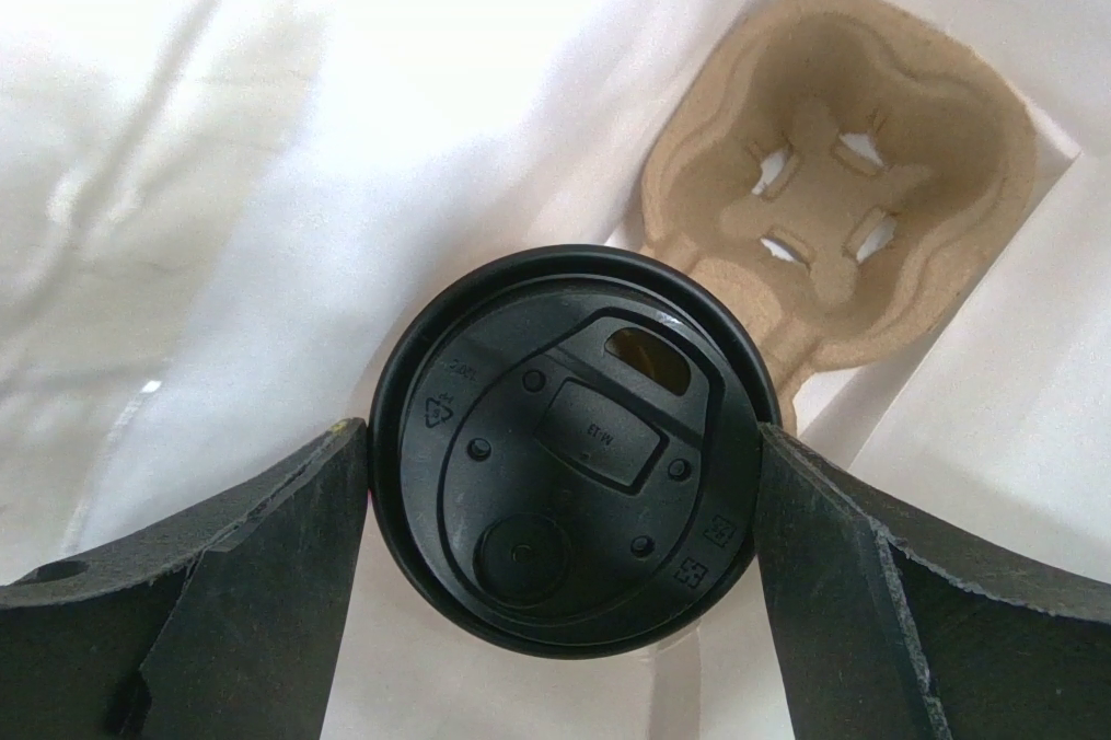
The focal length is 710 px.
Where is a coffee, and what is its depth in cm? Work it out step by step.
Position in the image: (567, 444)
Opposite edges: (529, 652), (607, 248)
Size in pixels = sqrt((607 - 529)^2 + (652 - 248)^2) = 411 px
Actual size ≈ 8.1 cm
Depth = focal length * actual size / size in pixels = 710 * 8.1 / 411 = 14.0 cm
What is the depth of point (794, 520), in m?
0.115
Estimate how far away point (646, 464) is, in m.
0.140
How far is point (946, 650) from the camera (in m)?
0.070
